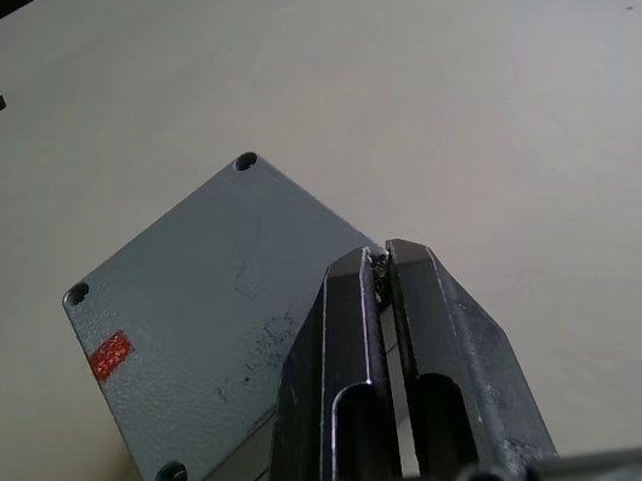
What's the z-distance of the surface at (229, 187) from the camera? roughly 13.9 cm
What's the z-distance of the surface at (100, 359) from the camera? roughly 11.6 cm
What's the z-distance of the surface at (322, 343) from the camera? roughly 7.2 cm
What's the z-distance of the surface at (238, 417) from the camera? roughly 9.7 cm
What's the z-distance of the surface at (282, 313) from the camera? roughly 10.9 cm
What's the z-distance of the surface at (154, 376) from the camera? roughly 10.9 cm
